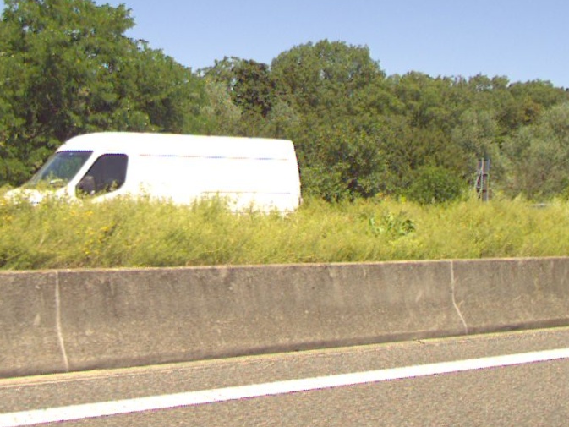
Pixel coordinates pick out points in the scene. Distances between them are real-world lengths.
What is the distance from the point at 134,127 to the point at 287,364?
27.7 metres

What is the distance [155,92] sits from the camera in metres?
34.6

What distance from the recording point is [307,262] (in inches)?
352

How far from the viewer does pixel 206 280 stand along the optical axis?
26.5 feet

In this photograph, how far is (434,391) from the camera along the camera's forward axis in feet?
22.3

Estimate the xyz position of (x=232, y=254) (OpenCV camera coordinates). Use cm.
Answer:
(-55, 40, 854)

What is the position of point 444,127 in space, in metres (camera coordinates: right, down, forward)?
(12.97, -6.98, 73.28)

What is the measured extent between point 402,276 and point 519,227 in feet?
10.7

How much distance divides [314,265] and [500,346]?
6.58ft

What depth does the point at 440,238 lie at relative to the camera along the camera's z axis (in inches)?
445

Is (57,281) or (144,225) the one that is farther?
(144,225)

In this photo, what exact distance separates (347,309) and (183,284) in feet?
7.03

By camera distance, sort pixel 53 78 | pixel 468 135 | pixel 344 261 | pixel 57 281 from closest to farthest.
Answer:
pixel 57 281, pixel 344 261, pixel 53 78, pixel 468 135

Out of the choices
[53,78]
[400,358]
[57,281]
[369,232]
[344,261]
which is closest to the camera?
[57,281]

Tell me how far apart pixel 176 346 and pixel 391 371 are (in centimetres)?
188

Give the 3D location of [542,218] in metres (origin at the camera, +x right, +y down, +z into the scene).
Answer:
(3.62, 0.06, 12.96)

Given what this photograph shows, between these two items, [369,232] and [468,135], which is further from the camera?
[468,135]

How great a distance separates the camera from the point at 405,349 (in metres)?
8.42

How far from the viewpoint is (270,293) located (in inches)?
339

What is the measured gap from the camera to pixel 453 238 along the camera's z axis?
1109 centimetres

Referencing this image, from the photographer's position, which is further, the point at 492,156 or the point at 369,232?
the point at 492,156

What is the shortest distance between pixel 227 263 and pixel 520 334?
346 cm

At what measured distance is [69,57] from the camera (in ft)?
105
